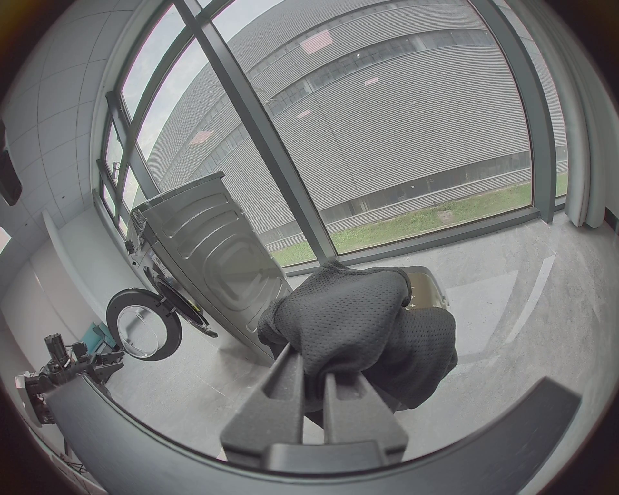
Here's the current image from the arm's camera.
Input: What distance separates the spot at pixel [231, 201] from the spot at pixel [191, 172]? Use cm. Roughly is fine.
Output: ~85 cm
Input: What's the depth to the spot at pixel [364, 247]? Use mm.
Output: ~1082 mm
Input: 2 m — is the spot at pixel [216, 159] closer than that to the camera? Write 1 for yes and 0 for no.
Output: 1
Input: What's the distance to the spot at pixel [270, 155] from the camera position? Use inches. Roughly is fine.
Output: ~30 in
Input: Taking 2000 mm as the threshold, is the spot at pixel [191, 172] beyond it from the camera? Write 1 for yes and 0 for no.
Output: 0
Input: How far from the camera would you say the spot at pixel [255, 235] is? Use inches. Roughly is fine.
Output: ~29 in
